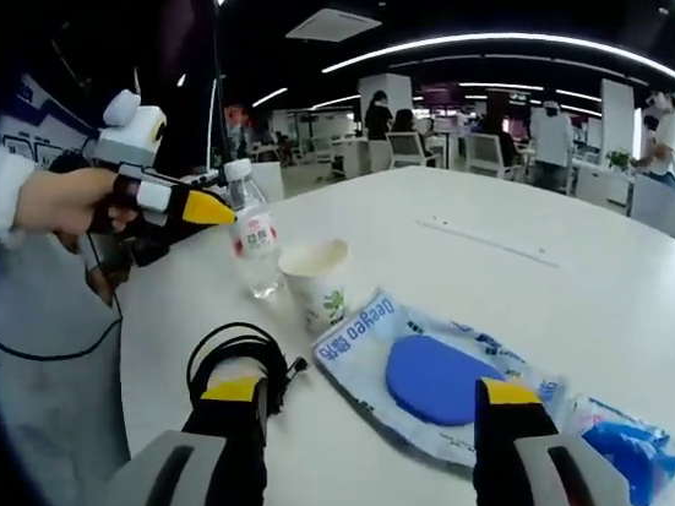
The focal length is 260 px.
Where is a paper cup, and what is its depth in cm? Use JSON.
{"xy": [314, 277], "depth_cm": 21.2}
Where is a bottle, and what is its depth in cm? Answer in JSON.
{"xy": [254, 237], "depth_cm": 27.7}
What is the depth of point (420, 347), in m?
0.22
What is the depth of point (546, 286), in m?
0.29
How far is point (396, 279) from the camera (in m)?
0.34
